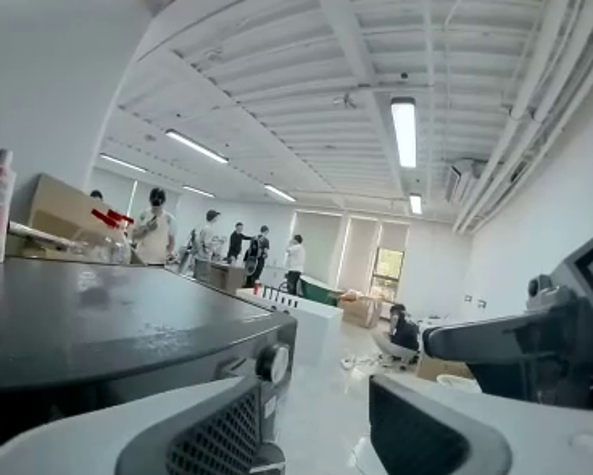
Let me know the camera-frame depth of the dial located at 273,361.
around 37.0 cm
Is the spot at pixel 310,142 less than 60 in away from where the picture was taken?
no
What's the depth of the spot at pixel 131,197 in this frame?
around 500.8 cm
